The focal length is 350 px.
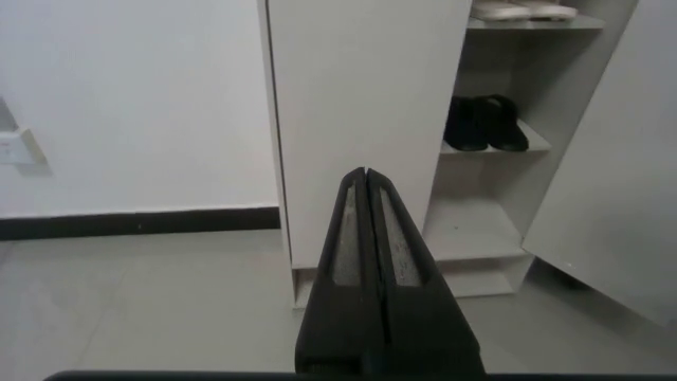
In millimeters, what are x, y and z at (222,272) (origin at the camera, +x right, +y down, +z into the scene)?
(-242, 163, 730)

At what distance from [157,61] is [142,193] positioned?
0.29 metres

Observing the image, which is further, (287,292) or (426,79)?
(287,292)

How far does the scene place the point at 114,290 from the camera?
0.70 m

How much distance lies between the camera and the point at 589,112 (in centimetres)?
47.4

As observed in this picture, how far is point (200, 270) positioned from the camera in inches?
28.91

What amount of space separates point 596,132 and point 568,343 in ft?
1.32

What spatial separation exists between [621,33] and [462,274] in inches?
19.05

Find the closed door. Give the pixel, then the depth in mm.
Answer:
[364,95], 414 mm

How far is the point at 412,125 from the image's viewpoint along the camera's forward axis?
44.9 cm

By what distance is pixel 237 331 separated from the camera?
2.098 feet

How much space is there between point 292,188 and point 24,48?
513mm

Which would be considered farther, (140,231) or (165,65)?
(140,231)

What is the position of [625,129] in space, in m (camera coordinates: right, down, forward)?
(0.378, -0.085, 0.457)

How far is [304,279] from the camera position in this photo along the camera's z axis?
700 millimetres

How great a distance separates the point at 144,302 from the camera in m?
0.68

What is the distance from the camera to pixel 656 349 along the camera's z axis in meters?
0.64

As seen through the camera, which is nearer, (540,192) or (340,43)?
(340,43)
